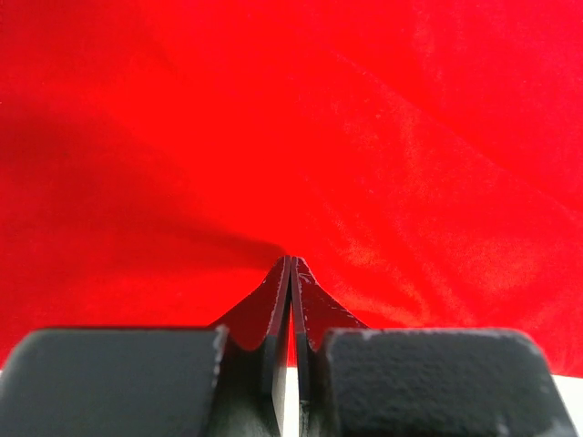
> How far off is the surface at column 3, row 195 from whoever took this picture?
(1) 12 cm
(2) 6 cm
1
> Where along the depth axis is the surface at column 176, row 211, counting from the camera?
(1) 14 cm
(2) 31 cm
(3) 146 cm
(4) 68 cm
1
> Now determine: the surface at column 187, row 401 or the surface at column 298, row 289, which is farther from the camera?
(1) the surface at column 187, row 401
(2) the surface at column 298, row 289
2
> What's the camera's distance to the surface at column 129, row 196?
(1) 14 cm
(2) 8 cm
1
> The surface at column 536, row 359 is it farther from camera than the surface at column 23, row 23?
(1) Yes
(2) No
2
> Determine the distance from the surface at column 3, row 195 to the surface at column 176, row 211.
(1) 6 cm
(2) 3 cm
1
